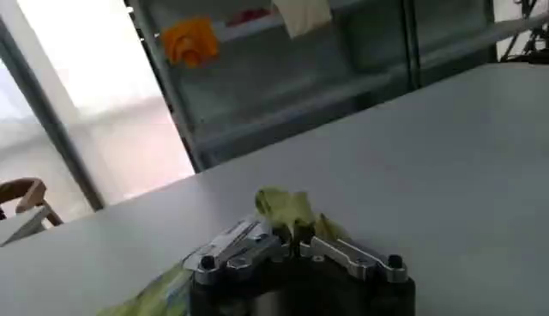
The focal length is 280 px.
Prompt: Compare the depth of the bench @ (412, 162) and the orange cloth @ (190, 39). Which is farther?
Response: The orange cloth is the more distant one.

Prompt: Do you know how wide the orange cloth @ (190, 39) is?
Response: I'd say 0.189 m.

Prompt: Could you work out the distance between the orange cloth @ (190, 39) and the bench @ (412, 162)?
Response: Around 0.888 m.

